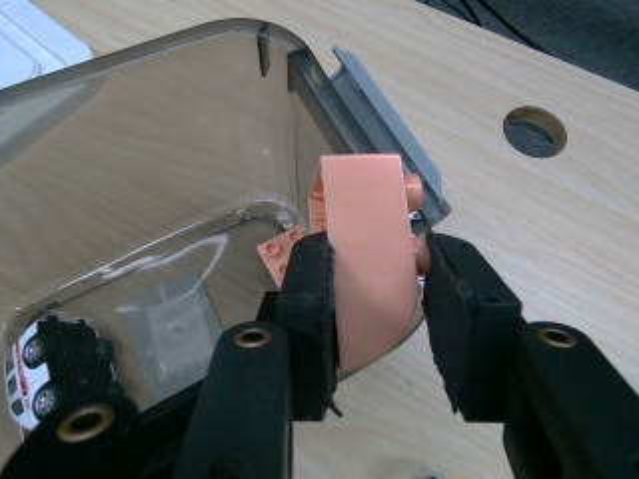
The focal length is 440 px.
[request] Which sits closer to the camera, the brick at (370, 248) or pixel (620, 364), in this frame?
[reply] the brick at (370, 248)
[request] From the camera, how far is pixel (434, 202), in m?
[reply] about 0.162 meters
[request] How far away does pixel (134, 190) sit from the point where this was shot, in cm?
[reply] about 25.8 centimeters
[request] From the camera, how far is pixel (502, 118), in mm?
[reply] about 332 millimeters
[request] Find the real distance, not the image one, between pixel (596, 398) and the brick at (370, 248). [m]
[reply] about 0.051 meters
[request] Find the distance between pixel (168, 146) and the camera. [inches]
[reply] about 9.4 inches
